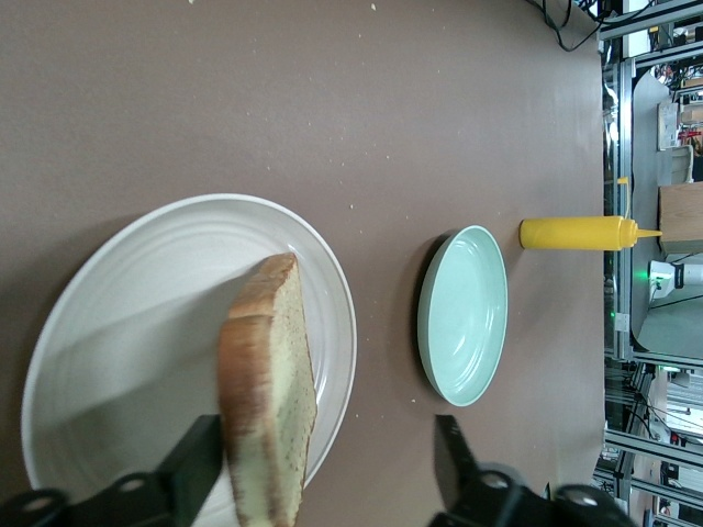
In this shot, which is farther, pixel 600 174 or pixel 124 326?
pixel 600 174

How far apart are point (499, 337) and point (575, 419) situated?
648 mm

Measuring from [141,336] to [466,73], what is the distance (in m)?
0.466

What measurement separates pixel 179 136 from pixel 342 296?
15.5 cm

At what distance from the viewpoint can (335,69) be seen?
333mm

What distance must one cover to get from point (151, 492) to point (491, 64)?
610 mm

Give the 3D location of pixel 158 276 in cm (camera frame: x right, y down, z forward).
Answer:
(-10.3, 0.4, 22.3)

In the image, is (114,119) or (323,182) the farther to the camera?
(323,182)

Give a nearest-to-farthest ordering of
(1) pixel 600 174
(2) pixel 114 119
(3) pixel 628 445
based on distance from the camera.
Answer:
(2) pixel 114 119 → (1) pixel 600 174 → (3) pixel 628 445

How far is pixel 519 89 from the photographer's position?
0.648m

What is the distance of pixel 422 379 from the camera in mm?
454

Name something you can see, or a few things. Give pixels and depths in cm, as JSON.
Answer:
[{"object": "slice", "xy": [267, 389], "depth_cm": 13.4}]

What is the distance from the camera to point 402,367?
423 millimetres

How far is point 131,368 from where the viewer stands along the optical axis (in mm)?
209

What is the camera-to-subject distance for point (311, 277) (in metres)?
0.303

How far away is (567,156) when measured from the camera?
88.4 centimetres

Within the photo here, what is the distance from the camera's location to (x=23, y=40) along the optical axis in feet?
0.599

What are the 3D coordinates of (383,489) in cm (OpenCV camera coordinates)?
(2.7, 21.1, 40.4)
